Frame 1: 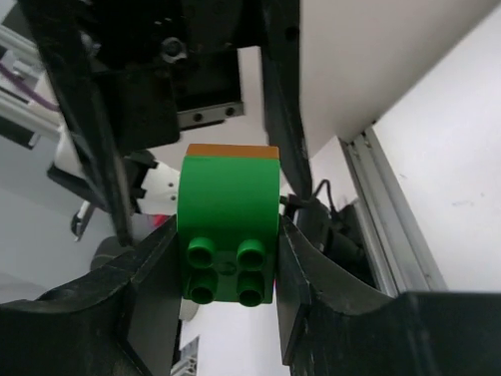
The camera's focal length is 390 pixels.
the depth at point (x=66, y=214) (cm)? About 290.7 cm from the camera.
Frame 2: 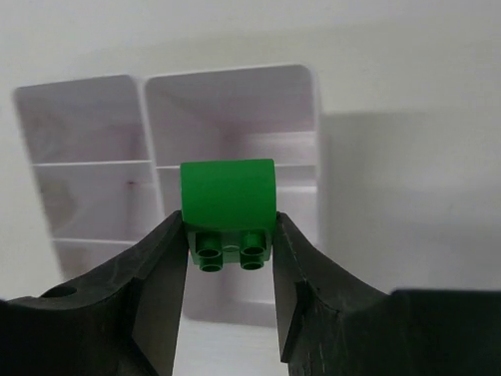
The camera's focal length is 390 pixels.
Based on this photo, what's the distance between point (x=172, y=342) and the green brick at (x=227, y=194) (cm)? approx 5.1 cm
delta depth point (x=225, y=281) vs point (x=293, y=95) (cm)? 9.4 cm more distance.
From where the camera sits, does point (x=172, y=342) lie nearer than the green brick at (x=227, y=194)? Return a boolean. True
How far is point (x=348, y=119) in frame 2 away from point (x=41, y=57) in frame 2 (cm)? I get 33.2 cm.
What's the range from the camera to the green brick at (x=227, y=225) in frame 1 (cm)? The green brick at (x=227, y=225) in frame 1 sits about 12.2 cm away.
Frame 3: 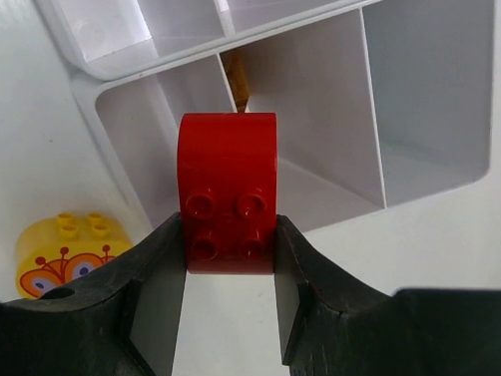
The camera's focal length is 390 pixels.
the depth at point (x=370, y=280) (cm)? That's 39.9 cm.
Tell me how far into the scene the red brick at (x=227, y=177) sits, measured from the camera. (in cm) Somewhere near 12.2 cm.
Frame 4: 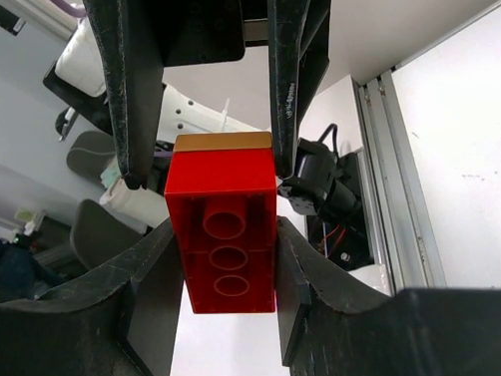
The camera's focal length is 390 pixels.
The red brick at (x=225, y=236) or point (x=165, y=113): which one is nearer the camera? The red brick at (x=225, y=236), it seems.
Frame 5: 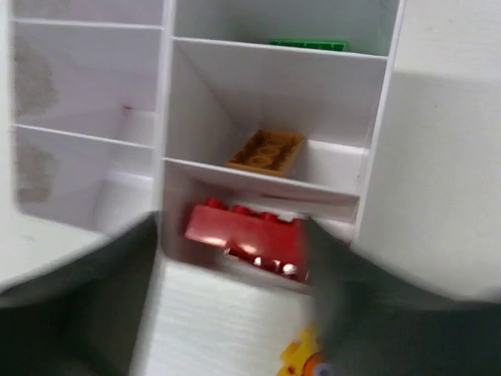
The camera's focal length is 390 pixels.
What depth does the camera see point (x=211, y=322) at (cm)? 25.3 cm, roughly.
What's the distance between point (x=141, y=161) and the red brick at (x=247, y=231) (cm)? Somewhere around 8.9 cm.
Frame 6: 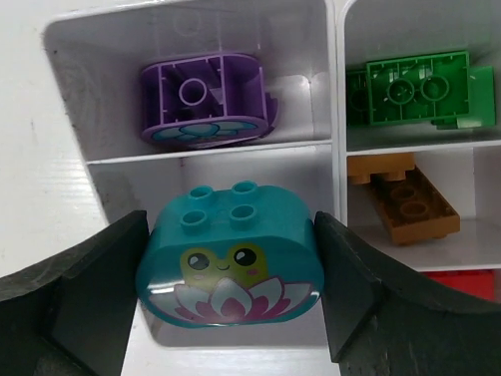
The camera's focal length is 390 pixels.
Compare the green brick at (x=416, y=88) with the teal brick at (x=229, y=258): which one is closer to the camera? The teal brick, by the look of it.
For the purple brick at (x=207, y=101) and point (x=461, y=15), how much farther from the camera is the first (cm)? I'd say 4.2 cm.
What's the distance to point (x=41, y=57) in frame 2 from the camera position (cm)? 41.1 cm from the camera.
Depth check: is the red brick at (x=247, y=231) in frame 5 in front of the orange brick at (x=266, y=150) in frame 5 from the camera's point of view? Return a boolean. True
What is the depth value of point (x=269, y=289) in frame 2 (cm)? The depth is 31.7 cm.
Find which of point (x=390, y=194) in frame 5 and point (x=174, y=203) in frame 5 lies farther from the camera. Point (x=390, y=194) in frame 5.
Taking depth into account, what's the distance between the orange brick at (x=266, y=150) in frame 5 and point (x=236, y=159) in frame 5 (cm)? Straight line: 2.8 cm.
